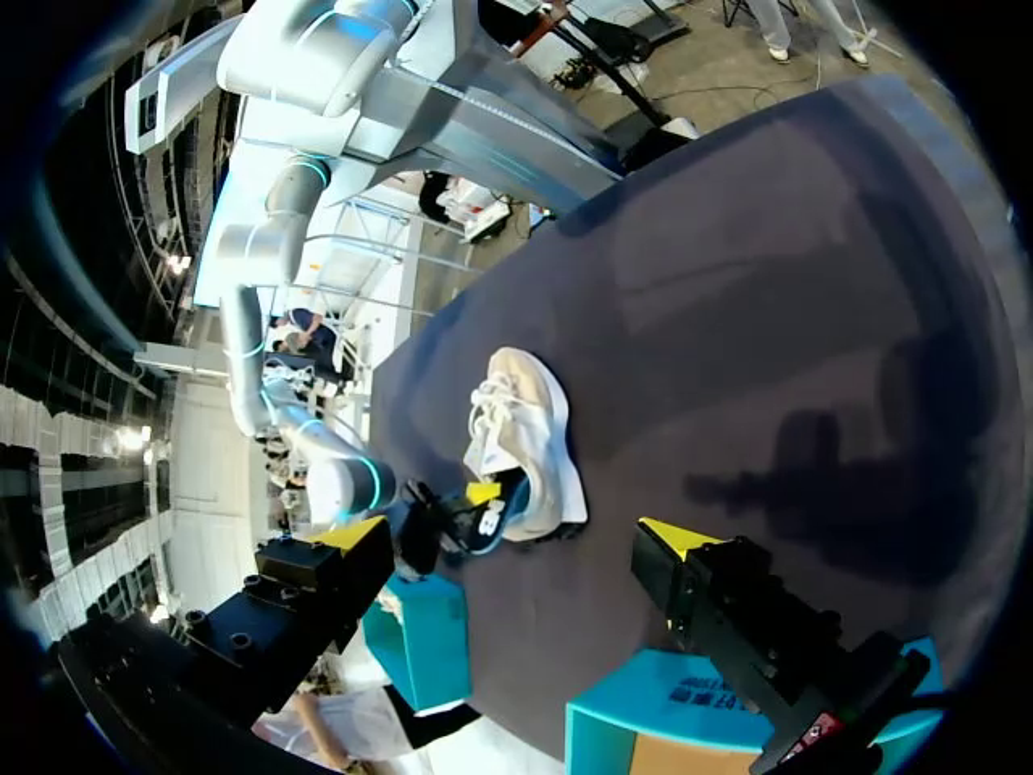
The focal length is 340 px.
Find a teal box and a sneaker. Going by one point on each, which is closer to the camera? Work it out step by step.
Teal box: at (425, 654), depth: about 51.7 cm
Sneaker: at (518, 415), depth: about 42.8 cm
Depths: 42.8 < 51.7
Closer: sneaker
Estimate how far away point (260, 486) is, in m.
5.663
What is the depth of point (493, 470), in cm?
41.4
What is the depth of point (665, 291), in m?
0.370
